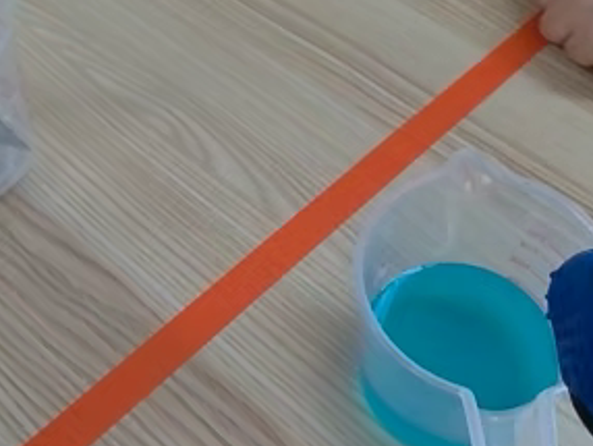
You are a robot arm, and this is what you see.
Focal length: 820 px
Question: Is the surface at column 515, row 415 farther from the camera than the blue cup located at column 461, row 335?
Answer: no

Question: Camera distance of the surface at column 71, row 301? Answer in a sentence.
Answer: It's roughly 36.6cm from the lens.

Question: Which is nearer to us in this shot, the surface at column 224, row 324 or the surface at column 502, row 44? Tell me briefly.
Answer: Closer: the surface at column 224, row 324

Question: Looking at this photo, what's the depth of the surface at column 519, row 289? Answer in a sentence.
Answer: The camera is 33.4cm from the surface at column 519, row 289.

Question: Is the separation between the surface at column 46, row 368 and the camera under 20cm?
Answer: no

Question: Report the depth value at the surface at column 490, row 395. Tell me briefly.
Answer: 33.0cm or so.

